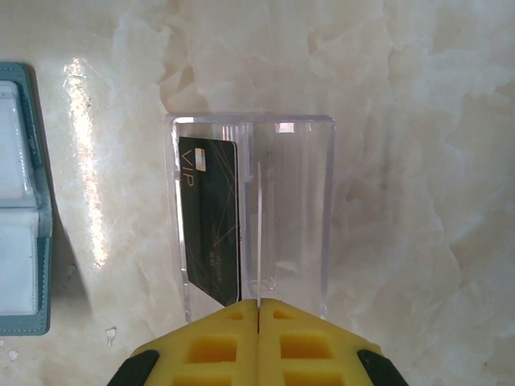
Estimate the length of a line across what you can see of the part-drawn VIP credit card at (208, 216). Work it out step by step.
Physical size: about 8.4 cm
Endpoints: (207, 139), (211, 297)
Size in pixels = sqrt((211 - 207)^2 + (297 - 139)^2) = 158 px
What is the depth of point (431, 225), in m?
0.195
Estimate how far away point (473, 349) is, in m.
0.217
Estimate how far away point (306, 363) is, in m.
0.059
